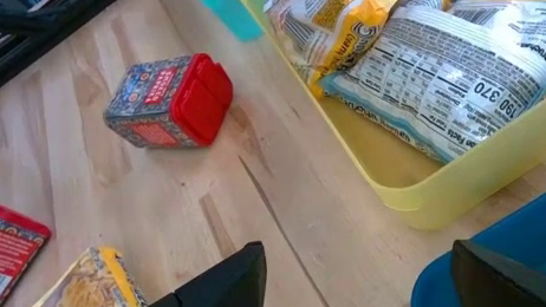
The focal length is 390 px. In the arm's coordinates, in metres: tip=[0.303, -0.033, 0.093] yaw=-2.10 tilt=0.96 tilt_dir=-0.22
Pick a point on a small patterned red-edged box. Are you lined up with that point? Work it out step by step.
Small patterned red-edged box: at (0, 239)
Going straight down, the gripper lands at: (401, 297)
Offset right in the picture ≈ -0.319 m
Offset up in the picture ≈ 0.086 m
Picture right, in the arm's axes = (cos(yaw), sin(yaw)) = (cos(-2.10), sin(-2.10)) = (-0.505, -0.863)
Picture up, in the arm's axes = (-sin(yaw), cos(yaw)) = (0.863, -0.505)
Move = offset right × picture right + offset up × picture up = -0.319 × (-0.505, -0.863) + 0.086 × (0.863, -0.505) = (0.235, 0.232) m
Goal = tip + move = (0.303, -0.033) + (0.235, 0.232) = (0.538, 0.199) m
Length of the move = √(0.235² + 0.232²) = 0.330 m
Lined up (within 0.02 m)? 0.330 ≥ 0.02, so no
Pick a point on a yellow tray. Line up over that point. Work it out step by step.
Yellow tray: at (431, 193)
Going straight down, the gripper lands at: (401, 297)
Offset right in the picture ≈ 0.015 m
Offset up in the picture ≈ 0.047 m
Picture right, in the arm's axes = (cos(yaw), sin(yaw)) = (cos(-2.10), sin(-2.10)) = (-0.505, -0.863)
Picture up, in the arm's axes = (-sin(yaw), cos(yaw)) = (0.863, -0.505)
Move = offset right × picture right + offset up × picture up = 0.015 × (-0.505, -0.863) + 0.047 × (0.863, -0.505) = (0.033, -0.037) m
Goal = tip + move = (0.303, -0.033) + (0.033, -0.037) = (0.336, -0.070) m
Length of the move = √(0.033² + (-0.037)²) = 0.050 m
Lined up before the move (within 0.02 m)? 0.050 ≥ 0.02, so no
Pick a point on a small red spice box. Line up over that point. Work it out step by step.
Small red spice box: at (169, 105)
Going straight down, the gripper lands at: (401, 297)
Offset right in the picture ≈ -0.160 m
Offset up in the picture ≈ 0.163 m
Picture right, in the arm's axes = (cos(yaw), sin(yaw)) = (cos(-2.10), sin(-2.10)) = (-0.505, -0.863)
Picture up, in the arm's axes = (-sin(yaw), cos(yaw)) = (0.863, -0.505)
Move = offset right × picture right + offset up × picture up = -0.160 × (-0.505, -0.863) + 0.163 × (0.863, -0.505) = (0.221, 0.056) m
Goal = tip + move = (0.303, -0.033) + (0.221, 0.056) = (0.524, 0.023) m
Length of the move = √(0.221² + 0.056²) = 0.228 m
Lined up before the move (within 0.02 m)? 0.228 ≥ 0.02, so no
